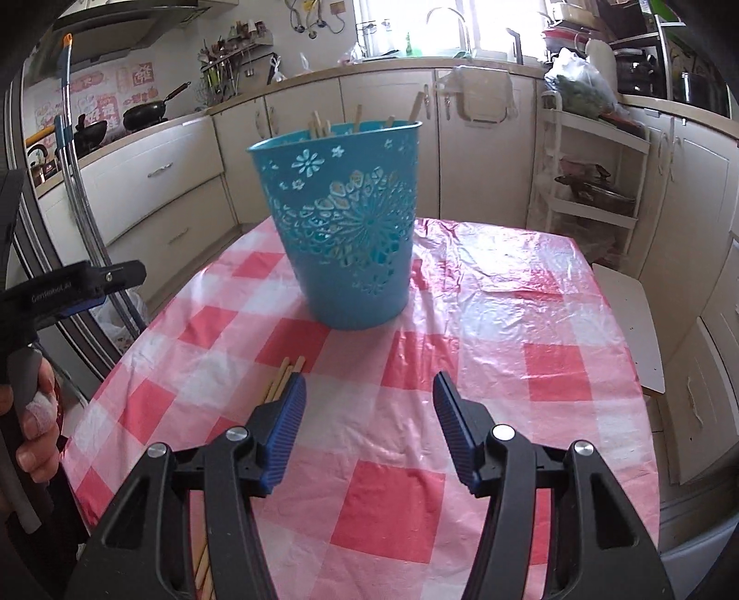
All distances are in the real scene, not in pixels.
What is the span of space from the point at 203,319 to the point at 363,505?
244 millimetres

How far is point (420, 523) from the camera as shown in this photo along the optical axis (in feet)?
0.388

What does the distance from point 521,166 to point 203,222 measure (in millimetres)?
1454

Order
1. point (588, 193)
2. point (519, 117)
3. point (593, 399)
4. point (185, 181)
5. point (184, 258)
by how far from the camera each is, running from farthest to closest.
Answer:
point (184, 258) > point (185, 181) > point (519, 117) > point (588, 193) > point (593, 399)

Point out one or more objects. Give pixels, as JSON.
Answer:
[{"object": "white stool", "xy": [628, 322]}]

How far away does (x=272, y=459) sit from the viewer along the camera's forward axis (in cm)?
7.3

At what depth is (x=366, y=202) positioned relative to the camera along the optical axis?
0.163 metres

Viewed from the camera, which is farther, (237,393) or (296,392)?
(237,393)

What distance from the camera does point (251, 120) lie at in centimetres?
101.5

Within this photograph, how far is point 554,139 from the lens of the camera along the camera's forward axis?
0.588m

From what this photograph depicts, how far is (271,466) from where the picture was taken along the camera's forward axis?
2.80 inches

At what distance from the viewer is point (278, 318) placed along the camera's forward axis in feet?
0.859

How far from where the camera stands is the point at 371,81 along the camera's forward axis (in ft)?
2.662

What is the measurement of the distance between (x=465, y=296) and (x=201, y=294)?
11.78 inches

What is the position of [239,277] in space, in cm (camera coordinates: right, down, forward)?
(-16.1, -3.9, 32.5)

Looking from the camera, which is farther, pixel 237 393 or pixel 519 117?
pixel 519 117

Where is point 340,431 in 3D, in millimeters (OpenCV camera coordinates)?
(-19, 79, 170)

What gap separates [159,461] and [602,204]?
3.369ft
